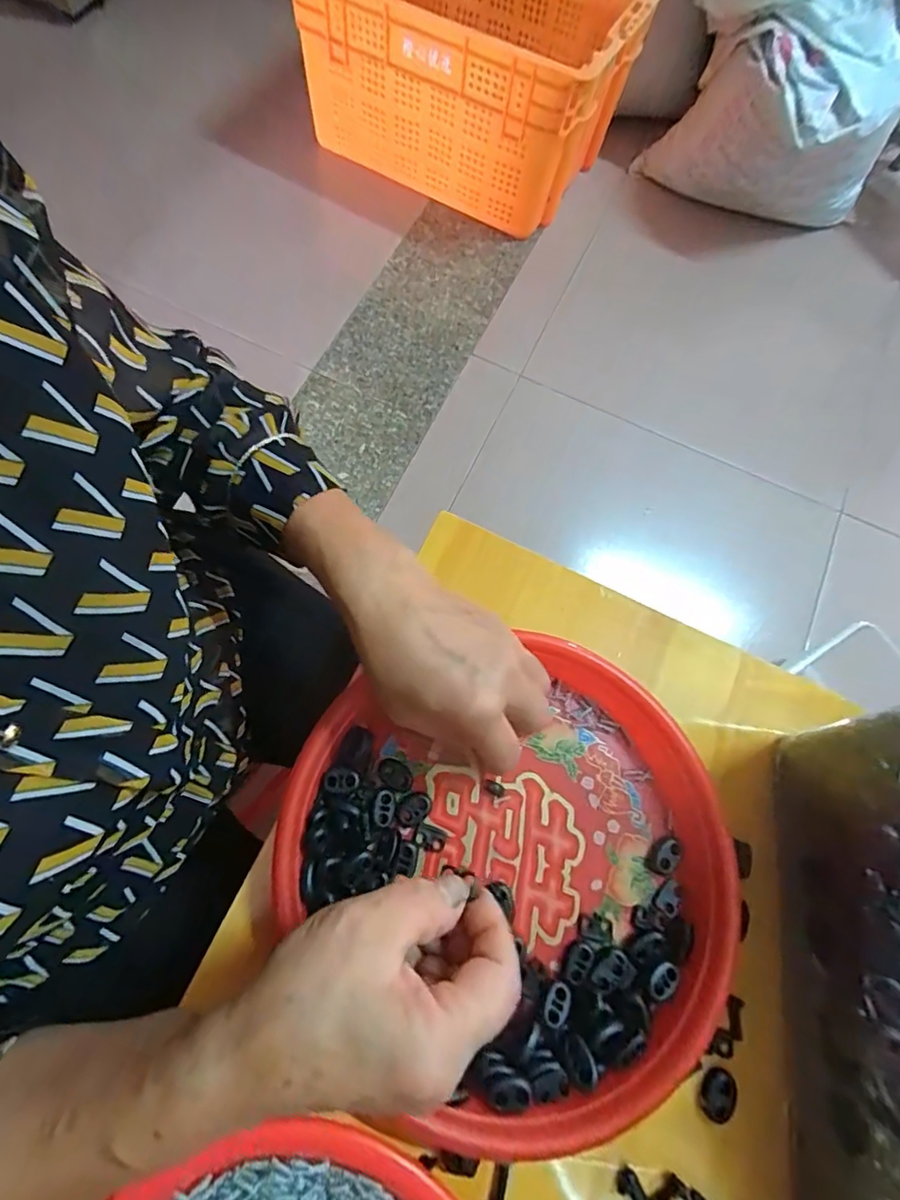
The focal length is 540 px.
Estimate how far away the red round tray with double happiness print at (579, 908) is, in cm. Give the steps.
Edges: (522, 631), (522, 1162)
Physical size ≈ 28.8 cm
Apparent size = 1162 − 631 = 531 px
Depth = focal length × physical size ÷ apparent size = 540 × 28.8 ÷ 531 = 29.3 cm
